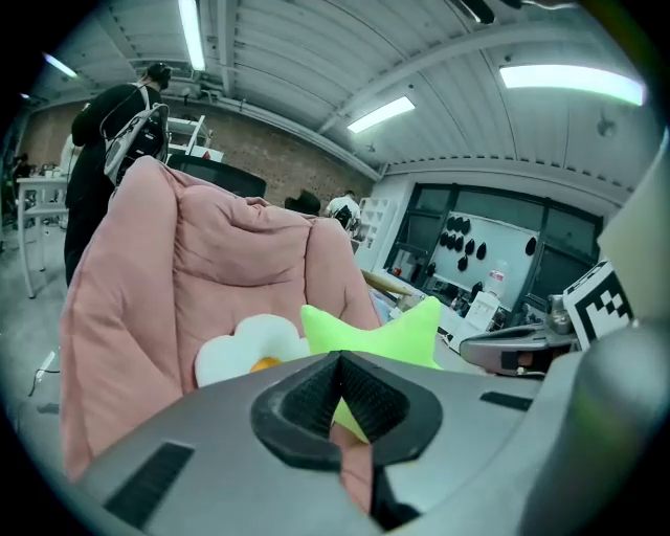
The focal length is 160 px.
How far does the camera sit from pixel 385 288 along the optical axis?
76.3 cm

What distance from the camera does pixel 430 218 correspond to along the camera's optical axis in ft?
9.70

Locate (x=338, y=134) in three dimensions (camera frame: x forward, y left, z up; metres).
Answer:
(2.807, 0.035, 2.981)

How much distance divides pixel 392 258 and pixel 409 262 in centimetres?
46.6

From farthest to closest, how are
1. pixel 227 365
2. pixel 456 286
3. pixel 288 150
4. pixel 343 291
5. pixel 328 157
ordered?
1. pixel 328 157
2. pixel 288 150
3. pixel 456 286
4. pixel 343 291
5. pixel 227 365

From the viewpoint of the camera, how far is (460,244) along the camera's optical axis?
7.938ft

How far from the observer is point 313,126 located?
2645mm

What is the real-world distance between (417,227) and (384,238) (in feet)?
2.47

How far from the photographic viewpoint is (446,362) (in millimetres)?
1477

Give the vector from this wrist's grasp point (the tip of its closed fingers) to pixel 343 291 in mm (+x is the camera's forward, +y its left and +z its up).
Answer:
(351, -3, -5)

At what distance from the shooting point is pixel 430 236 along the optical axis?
2.91m

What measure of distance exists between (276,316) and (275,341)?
68mm

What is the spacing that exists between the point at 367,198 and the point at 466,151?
7.770ft

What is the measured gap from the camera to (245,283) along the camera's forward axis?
1.193 feet

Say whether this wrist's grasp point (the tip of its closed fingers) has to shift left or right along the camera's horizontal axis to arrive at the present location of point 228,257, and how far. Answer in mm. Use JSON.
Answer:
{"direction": "left", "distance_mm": 258}

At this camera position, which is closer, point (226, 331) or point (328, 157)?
point (226, 331)

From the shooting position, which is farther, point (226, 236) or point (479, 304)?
point (479, 304)

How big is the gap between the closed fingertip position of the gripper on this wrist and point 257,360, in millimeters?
293

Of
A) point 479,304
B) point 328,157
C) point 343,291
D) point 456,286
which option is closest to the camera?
point 343,291

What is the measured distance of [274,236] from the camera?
0.40 metres

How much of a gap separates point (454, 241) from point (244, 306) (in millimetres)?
3234

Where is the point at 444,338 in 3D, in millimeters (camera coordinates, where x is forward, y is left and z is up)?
(1990, -1530, -987)

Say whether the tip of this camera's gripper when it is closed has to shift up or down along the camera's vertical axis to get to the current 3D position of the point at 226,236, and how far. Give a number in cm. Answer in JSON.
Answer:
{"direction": "up", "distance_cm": 13.2}

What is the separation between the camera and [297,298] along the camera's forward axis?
45.2 cm

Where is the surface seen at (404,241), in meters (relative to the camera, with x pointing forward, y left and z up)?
(3.430, -1.463, 0.693)

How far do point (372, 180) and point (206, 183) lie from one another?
4502 millimetres

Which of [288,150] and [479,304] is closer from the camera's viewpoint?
[479,304]
